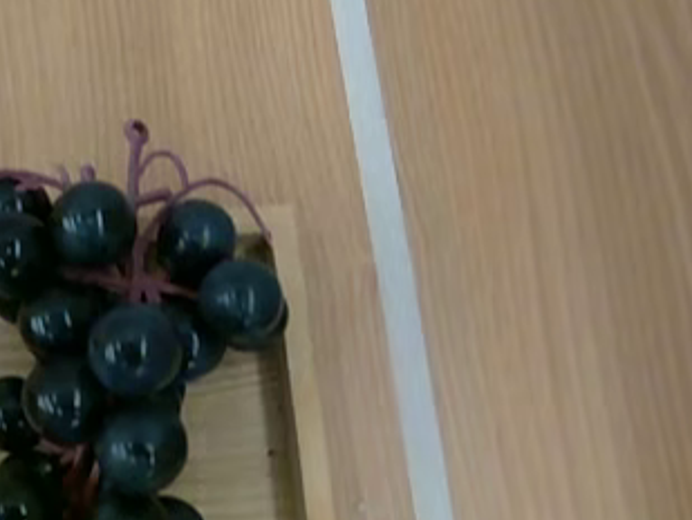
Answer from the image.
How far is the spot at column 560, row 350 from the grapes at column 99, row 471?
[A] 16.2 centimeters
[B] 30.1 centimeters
[A]

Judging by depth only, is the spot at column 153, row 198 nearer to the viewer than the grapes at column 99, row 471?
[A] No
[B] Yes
[A]

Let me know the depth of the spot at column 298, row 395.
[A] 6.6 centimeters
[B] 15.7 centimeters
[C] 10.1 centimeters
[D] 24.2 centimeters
[D]

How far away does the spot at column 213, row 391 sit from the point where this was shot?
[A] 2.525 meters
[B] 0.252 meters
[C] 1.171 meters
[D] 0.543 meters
[B]

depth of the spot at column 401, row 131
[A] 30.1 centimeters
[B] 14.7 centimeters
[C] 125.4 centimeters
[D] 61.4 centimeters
[A]

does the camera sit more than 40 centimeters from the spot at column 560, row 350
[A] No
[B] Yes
[A]

